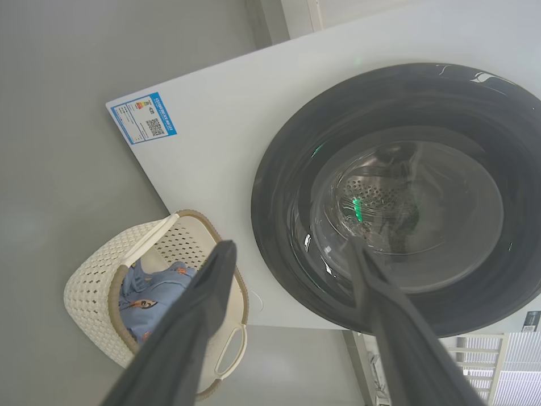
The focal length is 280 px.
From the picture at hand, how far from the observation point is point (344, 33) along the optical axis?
1.027 ft

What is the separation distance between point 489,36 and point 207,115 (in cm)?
36.3

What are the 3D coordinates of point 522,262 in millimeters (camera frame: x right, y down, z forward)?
(365, 88, 371)

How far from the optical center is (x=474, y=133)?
12.38 inches

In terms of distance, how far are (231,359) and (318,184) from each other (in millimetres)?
355

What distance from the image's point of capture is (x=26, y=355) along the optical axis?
14.57 inches

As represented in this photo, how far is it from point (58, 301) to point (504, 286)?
650mm

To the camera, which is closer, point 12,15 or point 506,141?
point 506,141

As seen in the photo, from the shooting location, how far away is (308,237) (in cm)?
48.0

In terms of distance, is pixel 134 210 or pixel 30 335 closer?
pixel 30 335

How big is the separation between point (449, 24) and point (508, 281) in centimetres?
37.5

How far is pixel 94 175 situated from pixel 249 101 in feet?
0.919

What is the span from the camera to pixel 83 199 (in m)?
0.452

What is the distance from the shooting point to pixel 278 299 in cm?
63.3

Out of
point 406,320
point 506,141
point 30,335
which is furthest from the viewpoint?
point 30,335

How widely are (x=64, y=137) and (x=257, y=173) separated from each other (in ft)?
0.948

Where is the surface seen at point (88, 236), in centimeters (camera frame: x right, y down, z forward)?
(-27.6, 5.2, 45.5)

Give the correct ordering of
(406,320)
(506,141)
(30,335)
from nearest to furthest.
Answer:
(406,320) < (506,141) < (30,335)

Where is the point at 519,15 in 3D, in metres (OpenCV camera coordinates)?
(0.254, -0.193, 0.251)

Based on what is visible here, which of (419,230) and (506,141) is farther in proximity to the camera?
(419,230)

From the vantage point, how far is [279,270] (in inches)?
20.29

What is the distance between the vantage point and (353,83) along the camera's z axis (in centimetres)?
31.5

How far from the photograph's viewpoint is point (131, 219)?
52.4 centimetres
